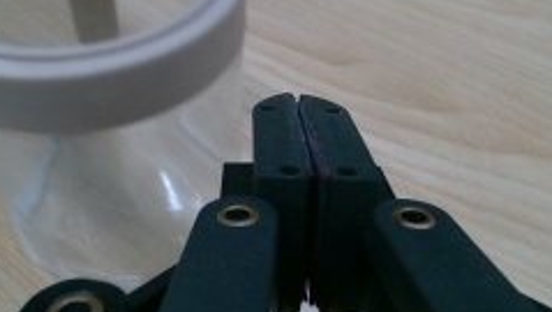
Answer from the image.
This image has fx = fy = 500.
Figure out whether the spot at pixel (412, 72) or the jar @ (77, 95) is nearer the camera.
The jar @ (77, 95).
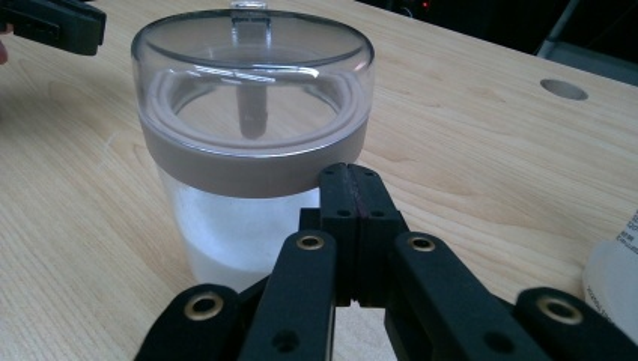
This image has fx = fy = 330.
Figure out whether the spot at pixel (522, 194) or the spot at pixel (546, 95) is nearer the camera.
The spot at pixel (522, 194).
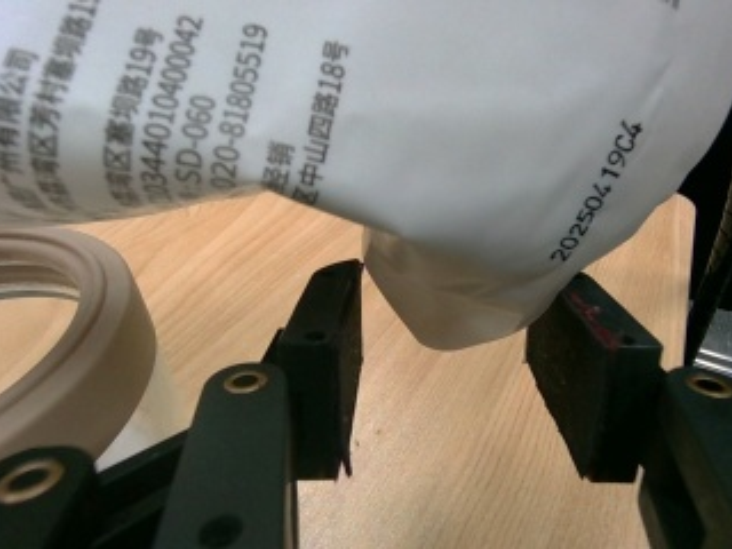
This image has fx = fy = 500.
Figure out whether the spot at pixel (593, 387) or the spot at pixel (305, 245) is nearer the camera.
The spot at pixel (593, 387).
